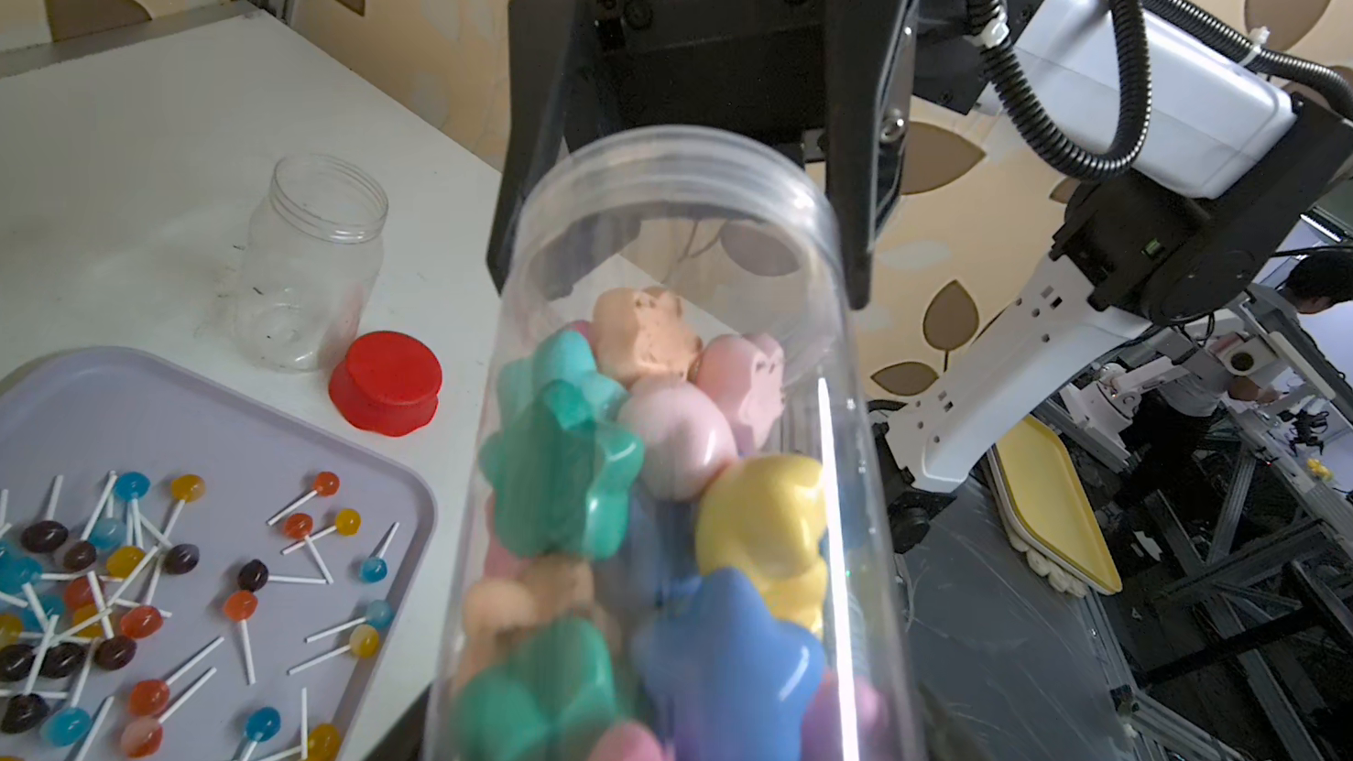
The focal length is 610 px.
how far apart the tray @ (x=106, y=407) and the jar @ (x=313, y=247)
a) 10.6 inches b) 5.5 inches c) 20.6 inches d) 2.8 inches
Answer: b) 5.5 inches
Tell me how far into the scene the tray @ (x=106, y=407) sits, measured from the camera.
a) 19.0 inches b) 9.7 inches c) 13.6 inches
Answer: c) 13.6 inches
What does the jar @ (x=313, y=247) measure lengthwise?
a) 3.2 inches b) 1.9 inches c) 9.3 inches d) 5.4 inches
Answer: d) 5.4 inches
